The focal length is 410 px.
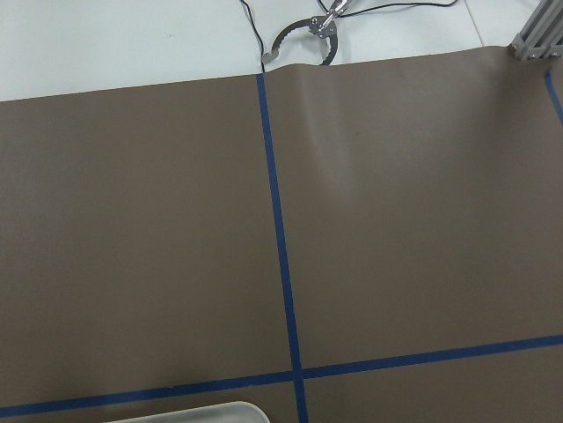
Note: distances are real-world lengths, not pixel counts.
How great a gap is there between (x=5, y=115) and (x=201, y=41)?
344mm

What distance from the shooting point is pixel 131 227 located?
1.628 ft

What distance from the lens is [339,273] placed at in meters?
0.472

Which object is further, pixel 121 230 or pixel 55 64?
pixel 55 64

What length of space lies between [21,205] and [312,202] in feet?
1.190

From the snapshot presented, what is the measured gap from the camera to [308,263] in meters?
0.477

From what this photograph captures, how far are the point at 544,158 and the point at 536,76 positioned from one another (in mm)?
132

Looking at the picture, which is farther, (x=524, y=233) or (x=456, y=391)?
(x=524, y=233)

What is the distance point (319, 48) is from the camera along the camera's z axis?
0.729 m

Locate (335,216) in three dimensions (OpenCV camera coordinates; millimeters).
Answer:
(65, 3, 498)

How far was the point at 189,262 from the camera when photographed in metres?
0.479

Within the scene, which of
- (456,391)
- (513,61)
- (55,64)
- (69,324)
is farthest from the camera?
(55,64)

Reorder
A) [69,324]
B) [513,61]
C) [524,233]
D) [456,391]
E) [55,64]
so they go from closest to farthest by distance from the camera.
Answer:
[456,391] < [69,324] < [524,233] < [513,61] < [55,64]

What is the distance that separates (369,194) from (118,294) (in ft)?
1.048

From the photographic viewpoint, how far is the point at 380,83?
22.47 inches

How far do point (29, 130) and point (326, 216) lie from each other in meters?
0.414

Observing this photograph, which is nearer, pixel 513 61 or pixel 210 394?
pixel 210 394

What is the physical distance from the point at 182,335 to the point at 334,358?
0.167 m

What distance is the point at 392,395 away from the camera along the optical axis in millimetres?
424

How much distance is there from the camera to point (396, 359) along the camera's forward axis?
437mm

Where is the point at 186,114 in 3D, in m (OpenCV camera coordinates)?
(-0.130, -0.135, 0.556)

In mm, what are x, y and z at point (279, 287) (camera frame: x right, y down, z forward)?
(-3, 84, 467)

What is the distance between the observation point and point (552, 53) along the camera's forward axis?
1.867 feet
